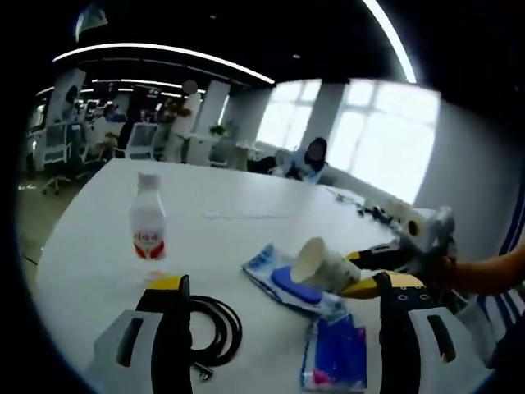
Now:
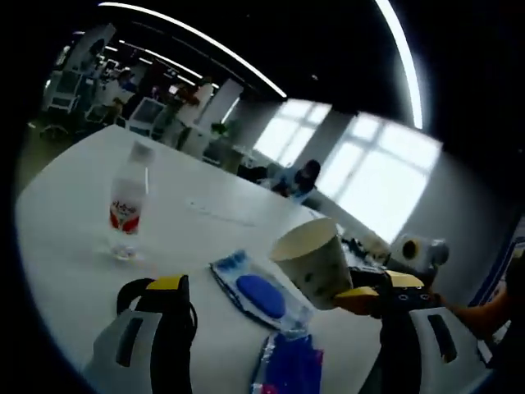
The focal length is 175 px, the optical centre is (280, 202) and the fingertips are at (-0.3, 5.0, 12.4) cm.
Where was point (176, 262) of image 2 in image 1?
[210, 272]
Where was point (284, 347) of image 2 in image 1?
[327, 331]
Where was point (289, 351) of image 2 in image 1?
[332, 334]
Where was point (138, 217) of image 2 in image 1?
[162, 242]
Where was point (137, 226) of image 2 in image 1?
[164, 250]
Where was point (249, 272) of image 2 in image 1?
[281, 263]
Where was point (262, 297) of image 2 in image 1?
[298, 286]
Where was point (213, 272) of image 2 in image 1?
[247, 273]
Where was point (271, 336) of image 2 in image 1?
[314, 323]
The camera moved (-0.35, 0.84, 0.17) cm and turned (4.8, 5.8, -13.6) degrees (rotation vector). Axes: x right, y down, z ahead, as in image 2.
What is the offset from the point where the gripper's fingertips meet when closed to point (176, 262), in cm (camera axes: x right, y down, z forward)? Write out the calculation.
In image 1: (210, 272)
Lens distortion: too large to triangulate
Estimated depth ≈ 25.4 cm
Right of the camera ≈ -18.2 cm
Down from the camera ≈ 10.5 cm
Offset = (right, down, depth) − fingertips = (-18.2, 10.5, 25.4) − (-0.3, 5.0, 12.4) = (-17.9, 5.5, 13.0) cm
Between the fingers? no
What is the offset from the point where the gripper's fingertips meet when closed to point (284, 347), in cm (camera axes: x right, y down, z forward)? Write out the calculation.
In image 1: (327, 331)
Lens distortion: too large to triangulate
Estimated depth ≈ 20.1 cm
Right of the camera ≈ 0.6 cm
Down from the camera ≈ 22.5 cm
Offset = (right, down, depth) − fingertips = (0.6, 22.5, 20.1) − (-0.3, 5.0, 12.4) = (0.9, 17.5, 7.7) cm
Between the fingers? no
